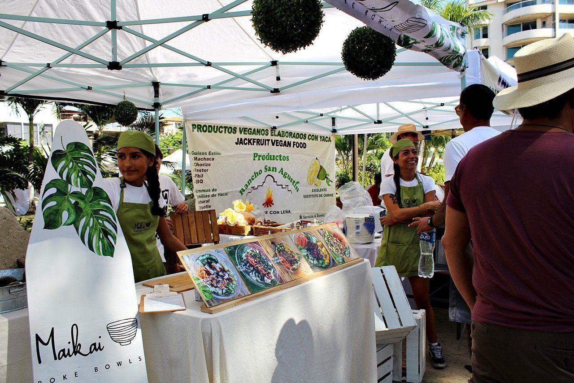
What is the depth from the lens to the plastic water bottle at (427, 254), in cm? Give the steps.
Opposite edges: (427, 231), (425, 278)
Physical size across the line of sight ≈ 37.9 cm
Size in pixels = √((427 - 425)² + (278 - 231)²) = 47 px
Focal length ≈ 420 px
Depth = focal length · physical size / size in pixels = 420 · 37.9 / 47 = 338.7 cm
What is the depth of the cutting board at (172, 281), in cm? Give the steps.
Opposite edges: (143, 285), (189, 275)
Physical size across the line of sight ≈ 26.4 cm
Size in pixels = √((189 - 143)² + (285 - 275)²) = 47 px
Depth = focal length · physical size / size in pixels = 420 · 26.4 / 47 = 235.9 cm
